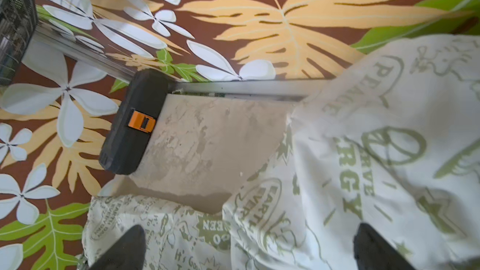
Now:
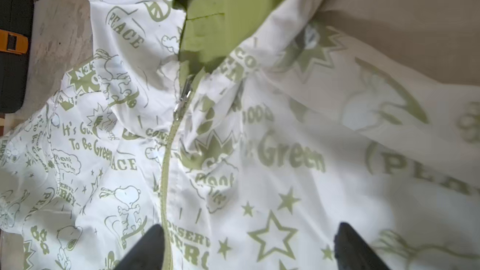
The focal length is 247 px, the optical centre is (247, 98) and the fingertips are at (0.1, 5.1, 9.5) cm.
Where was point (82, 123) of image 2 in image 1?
[191, 257]
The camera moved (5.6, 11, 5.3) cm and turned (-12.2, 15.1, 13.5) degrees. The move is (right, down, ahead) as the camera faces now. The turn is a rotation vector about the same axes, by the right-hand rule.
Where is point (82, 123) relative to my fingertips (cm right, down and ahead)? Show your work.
In image 1: (191, 257)
Lens distortion: small, but non-square pixels can throw off triangulation
Depth ≈ 26.4 cm
Right of the camera = (x - centre x) · depth / focal length = (82 - 247) · 26.4 / 247 = -17.6 cm
Down from the camera = (y - centre y) · depth / focal length = (123 - 98) · 26.4 / 247 = 2.7 cm
From the fingertips = (right, down, depth) - fingertips = (-17.6, 2.7, 26.4) - (0.1, 5.1, 9.5) = (-17.7, -2.4, 16.9) cm
Between the fingers? no
